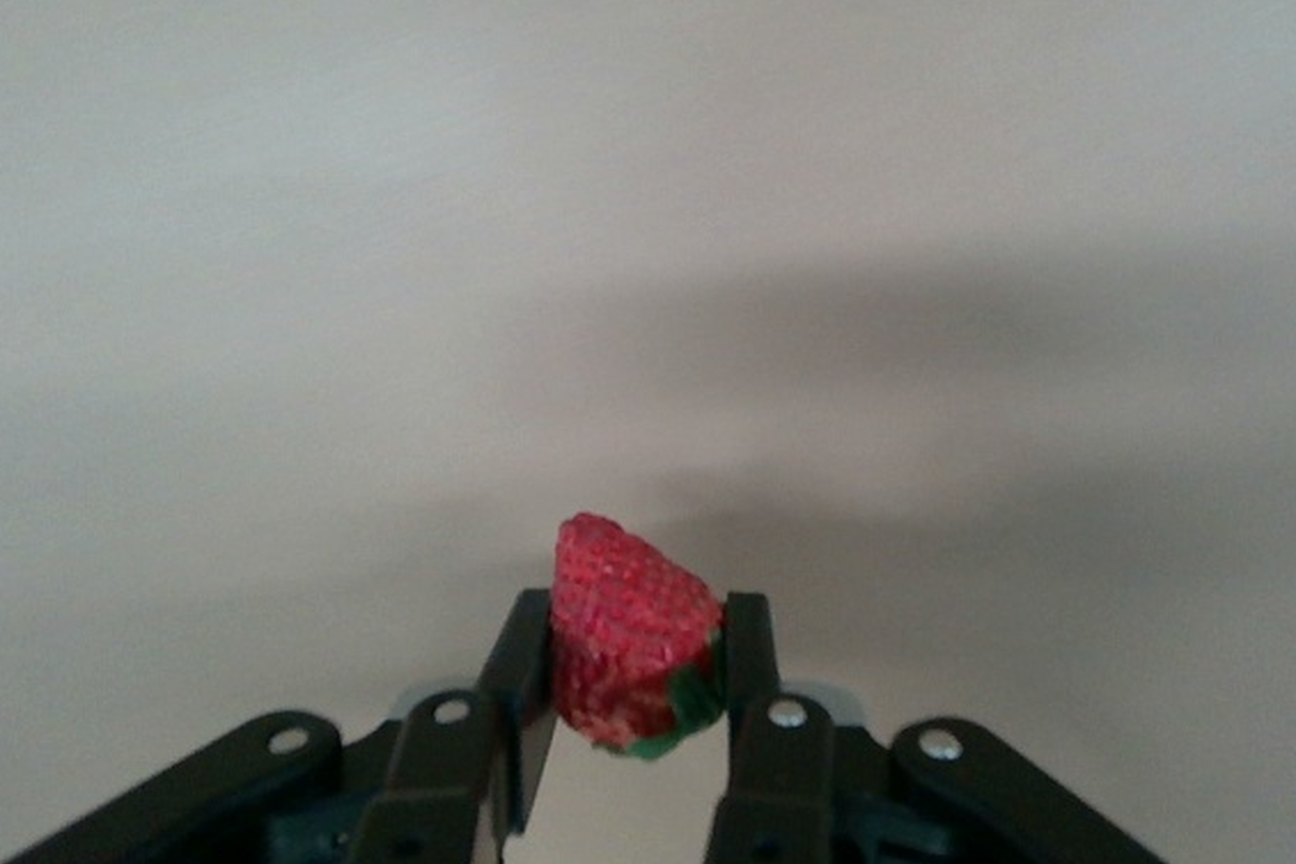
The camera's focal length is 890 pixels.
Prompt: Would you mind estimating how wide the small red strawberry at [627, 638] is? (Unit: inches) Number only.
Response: 1.1

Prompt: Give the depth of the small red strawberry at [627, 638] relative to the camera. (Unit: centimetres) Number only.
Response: 13.8

